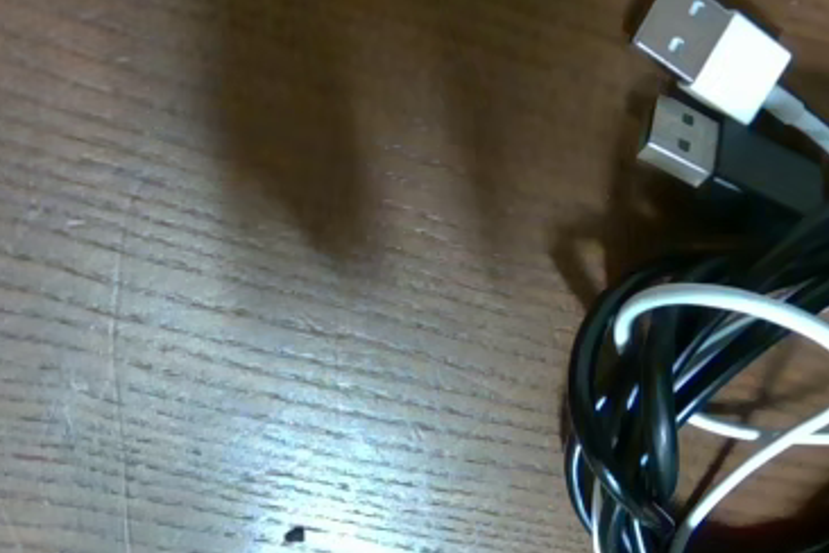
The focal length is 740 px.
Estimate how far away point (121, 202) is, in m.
0.120
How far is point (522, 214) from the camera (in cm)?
13.0
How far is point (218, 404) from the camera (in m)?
0.136
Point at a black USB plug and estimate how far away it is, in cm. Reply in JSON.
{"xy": [698, 146], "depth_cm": 12.2}
